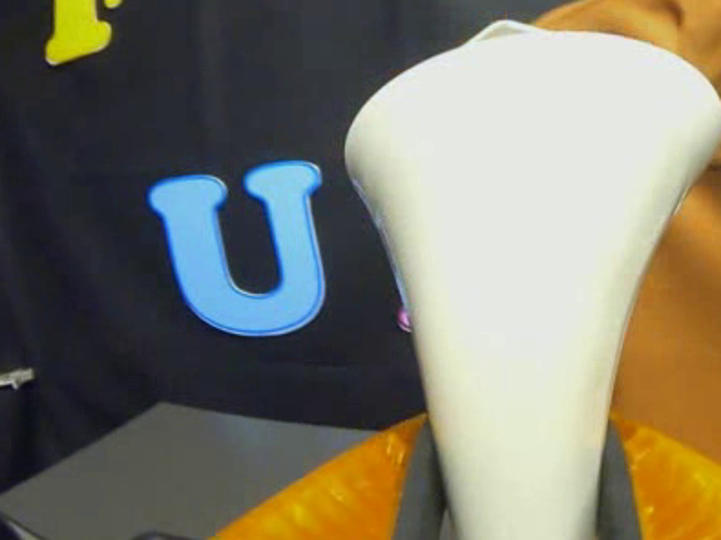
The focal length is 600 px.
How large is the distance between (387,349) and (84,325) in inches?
25.93

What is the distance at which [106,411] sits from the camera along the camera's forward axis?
1225 millimetres

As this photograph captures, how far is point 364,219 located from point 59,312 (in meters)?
0.75

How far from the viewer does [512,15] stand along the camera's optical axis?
76.9 centimetres

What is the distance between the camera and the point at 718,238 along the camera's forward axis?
0.924 ft

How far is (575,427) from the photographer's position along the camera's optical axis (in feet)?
0.37

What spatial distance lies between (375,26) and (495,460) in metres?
0.85

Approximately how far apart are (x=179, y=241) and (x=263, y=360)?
273mm

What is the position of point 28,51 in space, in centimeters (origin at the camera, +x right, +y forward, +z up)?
(-72.9, 103.0, 45.3)

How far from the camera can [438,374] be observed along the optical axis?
0.422 ft

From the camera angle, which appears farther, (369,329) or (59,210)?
(59,210)

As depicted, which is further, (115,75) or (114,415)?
(114,415)

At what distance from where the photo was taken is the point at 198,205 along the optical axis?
39.33 inches

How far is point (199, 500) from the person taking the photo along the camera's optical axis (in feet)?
1.71

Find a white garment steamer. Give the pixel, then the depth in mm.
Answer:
[526, 270], 117 mm

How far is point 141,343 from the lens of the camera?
3.697ft

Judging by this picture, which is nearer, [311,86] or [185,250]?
[311,86]

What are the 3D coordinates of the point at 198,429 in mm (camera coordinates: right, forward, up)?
(-198, 666, -217)
